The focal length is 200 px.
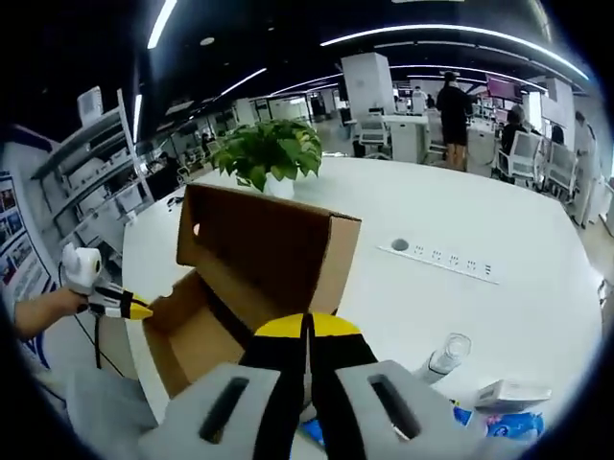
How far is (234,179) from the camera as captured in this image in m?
1.134

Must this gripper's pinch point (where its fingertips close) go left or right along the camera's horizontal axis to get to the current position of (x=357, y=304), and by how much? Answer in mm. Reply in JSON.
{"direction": "right", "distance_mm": 72}

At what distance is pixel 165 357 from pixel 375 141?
3.268 m

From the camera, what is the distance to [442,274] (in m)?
0.313

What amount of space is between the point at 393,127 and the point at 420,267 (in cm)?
279.5

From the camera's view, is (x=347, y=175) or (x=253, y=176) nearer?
(x=253, y=176)

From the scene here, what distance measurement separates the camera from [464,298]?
0.255m

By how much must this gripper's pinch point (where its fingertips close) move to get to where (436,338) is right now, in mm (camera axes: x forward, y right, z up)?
(93, 179, -111)

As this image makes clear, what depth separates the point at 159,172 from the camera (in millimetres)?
2231

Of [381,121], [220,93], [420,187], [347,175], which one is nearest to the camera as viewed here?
[420,187]

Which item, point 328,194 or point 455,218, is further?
point 328,194

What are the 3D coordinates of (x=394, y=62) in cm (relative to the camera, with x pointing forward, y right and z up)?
(405.0, 256.2, 481.9)

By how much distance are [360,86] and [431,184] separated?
5071 mm

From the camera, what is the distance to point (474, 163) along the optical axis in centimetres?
187.0

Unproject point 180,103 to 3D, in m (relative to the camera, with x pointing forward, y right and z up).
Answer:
(3.975, -3.481, 3.405)

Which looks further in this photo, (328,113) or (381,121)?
(328,113)

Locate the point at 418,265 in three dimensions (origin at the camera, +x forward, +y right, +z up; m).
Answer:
(0.348, 0.217, -0.077)

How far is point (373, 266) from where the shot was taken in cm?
37.8

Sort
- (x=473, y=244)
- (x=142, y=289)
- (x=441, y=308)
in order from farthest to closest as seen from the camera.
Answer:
(x=142, y=289)
(x=473, y=244)
(x=441, y=308)

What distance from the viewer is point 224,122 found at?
17.321ft

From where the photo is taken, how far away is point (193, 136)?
4915mm

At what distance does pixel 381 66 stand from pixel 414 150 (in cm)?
332.2

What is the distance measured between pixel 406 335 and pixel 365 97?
552.1 centimetres

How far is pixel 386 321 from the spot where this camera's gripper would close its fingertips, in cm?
20.6

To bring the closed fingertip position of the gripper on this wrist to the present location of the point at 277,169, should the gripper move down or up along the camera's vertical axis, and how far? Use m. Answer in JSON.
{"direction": "up", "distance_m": 0.222}

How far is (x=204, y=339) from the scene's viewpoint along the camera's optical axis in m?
0.292

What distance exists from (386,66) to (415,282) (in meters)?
5.985
